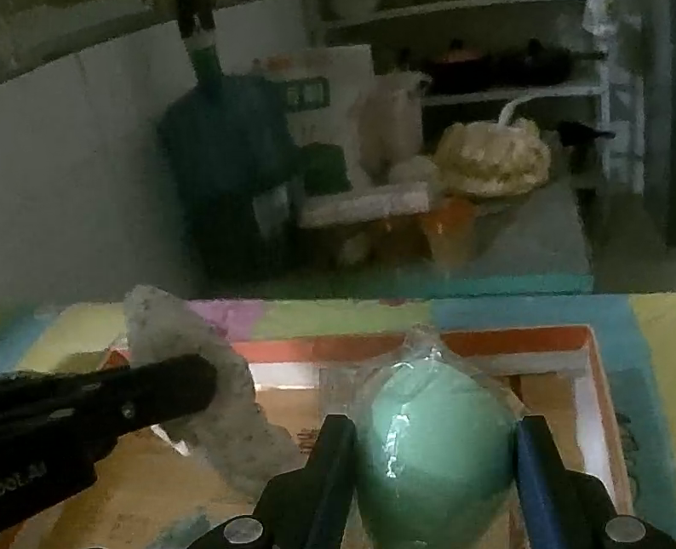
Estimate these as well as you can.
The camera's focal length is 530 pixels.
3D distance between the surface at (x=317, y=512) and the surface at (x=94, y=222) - 35 in
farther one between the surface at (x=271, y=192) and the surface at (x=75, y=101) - The surface at (x=271, y=192)
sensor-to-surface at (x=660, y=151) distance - 61 in
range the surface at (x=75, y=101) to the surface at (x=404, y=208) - 25 in
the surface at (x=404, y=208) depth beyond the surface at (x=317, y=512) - 33 in
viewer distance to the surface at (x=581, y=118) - 69 in
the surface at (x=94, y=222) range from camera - 33 in
